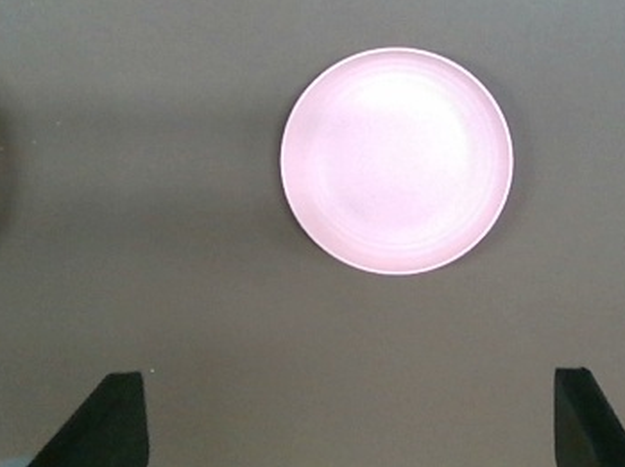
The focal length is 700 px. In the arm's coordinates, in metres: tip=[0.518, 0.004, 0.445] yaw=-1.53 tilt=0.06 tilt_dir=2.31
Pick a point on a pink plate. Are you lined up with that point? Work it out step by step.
Pink plate: pixel (398, 142)
Spot straight below the gripper: (401, 123)
Offset right in the image: about -0.004 m
Offset up in the image: about -0.016 m
Image right, in the arm's axes = (cos(yaw), sin(yaw)) = (cos(-1.53), sin(-1.53)) = (0.041, -0.999)
Image up, in the arm's axes = (-sin(yaw), cos(yaw)) = (0.999, 0.041)
Move = offset right * image right + offset up * image up = -0.004 * (0.041, -0.999) + (-0.016) * (0.999, 0.041) = (-0.016, 0.003) m
Target = tip + move = (0.518, 0.004) + (-0.016, 0.003) = (0.502, 0.007) m
Length of the move = sqrt((-0.016)^2 + 0.003^2) = 0.016 m
Lined up (within 0.02 m)? 0.016 < 0.02, so yes
